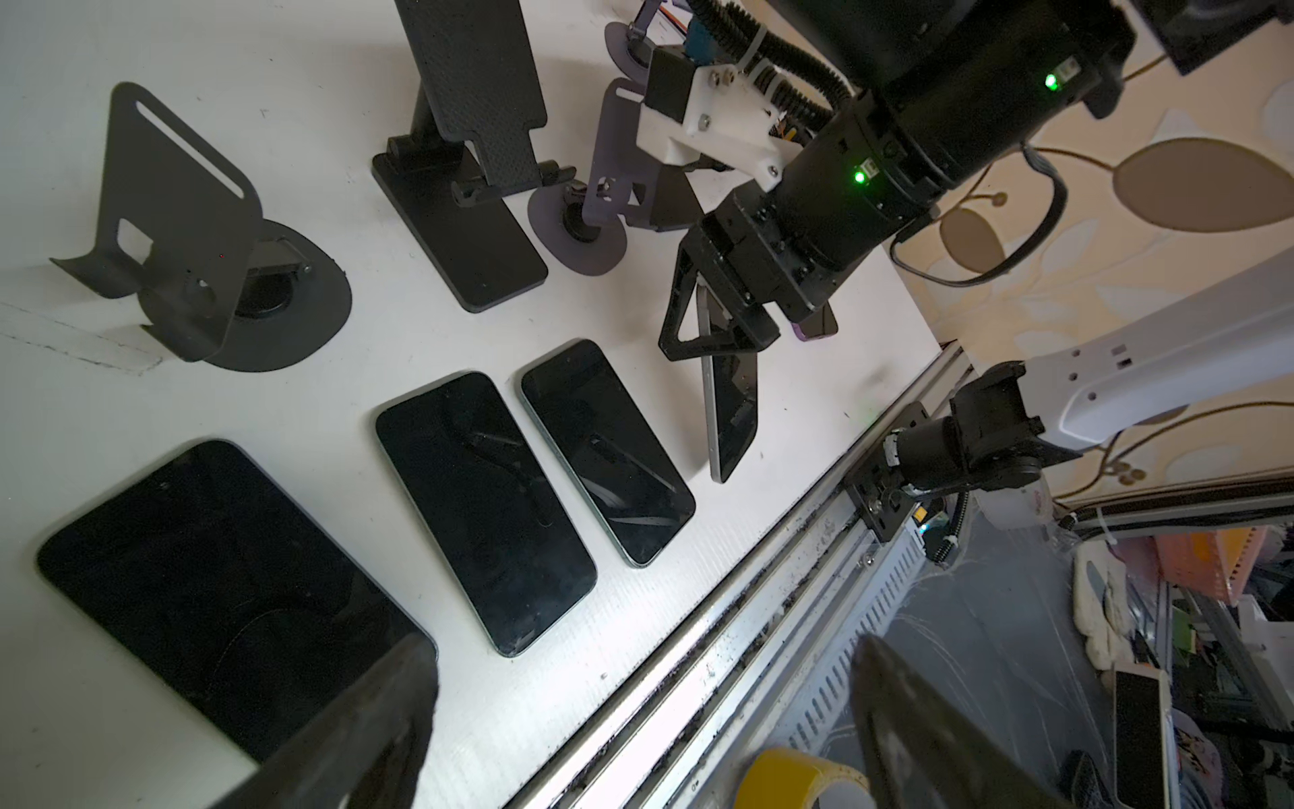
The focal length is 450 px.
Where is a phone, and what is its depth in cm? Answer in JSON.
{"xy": [451, 439], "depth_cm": 26.2}
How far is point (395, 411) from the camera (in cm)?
25.1
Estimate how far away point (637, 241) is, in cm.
40.3
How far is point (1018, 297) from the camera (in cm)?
62.7
